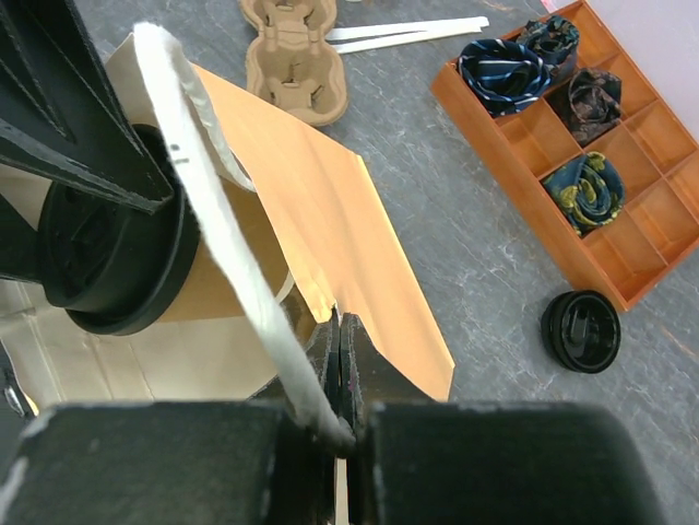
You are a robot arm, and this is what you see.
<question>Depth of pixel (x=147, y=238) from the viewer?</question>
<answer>Roughly 15.4 cm</answer>
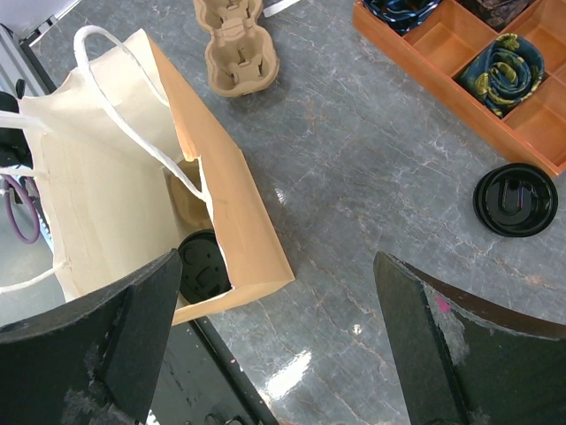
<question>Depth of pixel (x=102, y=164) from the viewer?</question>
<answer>Roughly 34.6 cm</answer>
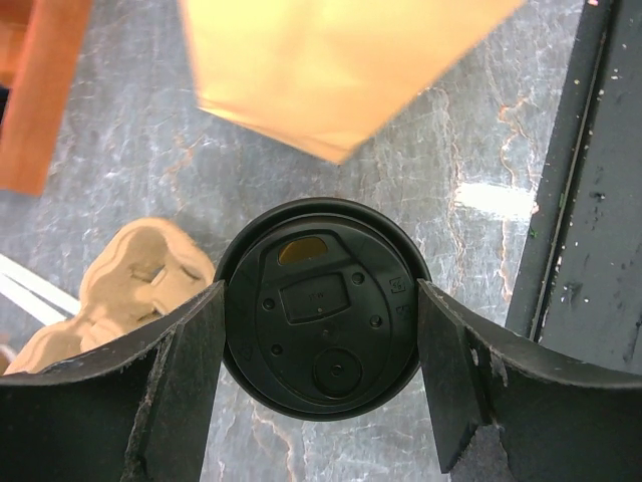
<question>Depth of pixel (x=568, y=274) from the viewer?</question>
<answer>Roughly 29.2 cm</answer>
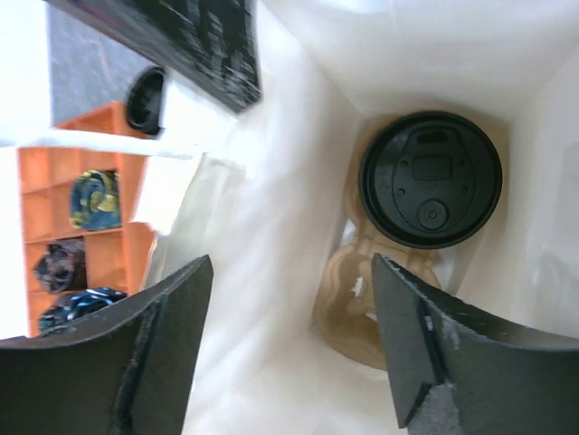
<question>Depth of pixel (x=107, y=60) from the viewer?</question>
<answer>Roughly 55.9 cm</answer>
